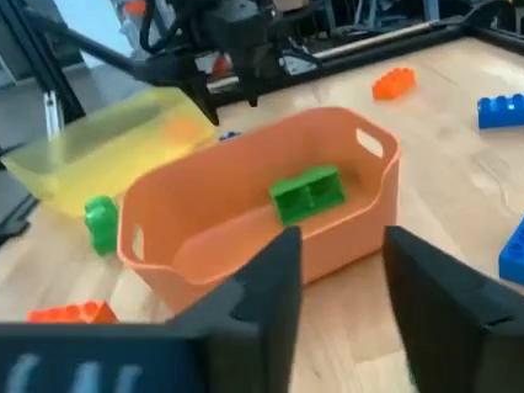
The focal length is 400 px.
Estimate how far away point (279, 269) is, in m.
0.08
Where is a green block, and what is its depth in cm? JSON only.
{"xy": [304, 195], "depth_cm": 35.2}
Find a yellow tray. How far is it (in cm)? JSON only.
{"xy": [74, 166], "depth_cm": 46.1}
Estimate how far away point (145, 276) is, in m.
0.24
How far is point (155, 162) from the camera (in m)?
0.54
